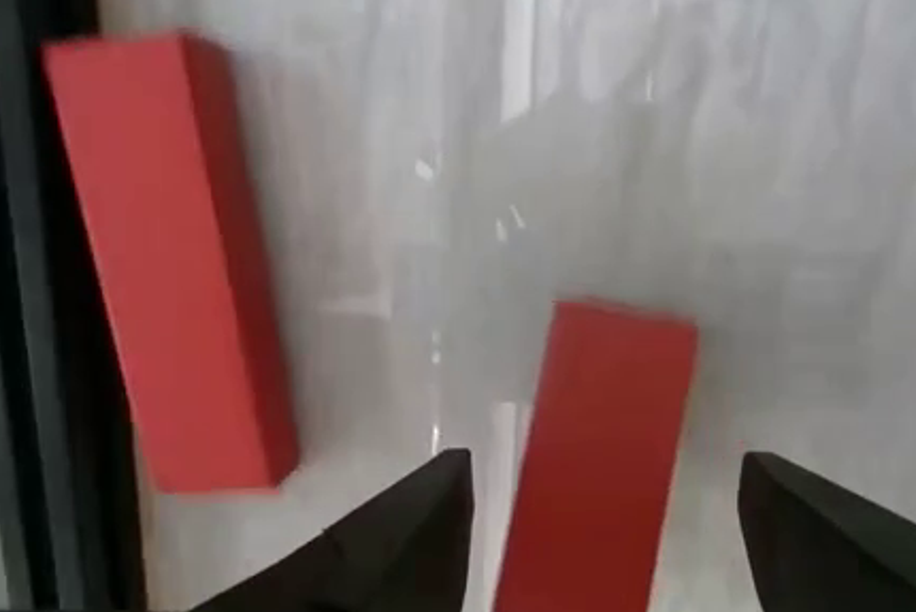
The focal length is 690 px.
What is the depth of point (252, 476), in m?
0.142
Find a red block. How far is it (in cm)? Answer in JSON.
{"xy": [145, 105], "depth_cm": 12.4}
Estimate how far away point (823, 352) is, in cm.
13.9
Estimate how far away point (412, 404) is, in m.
0.152
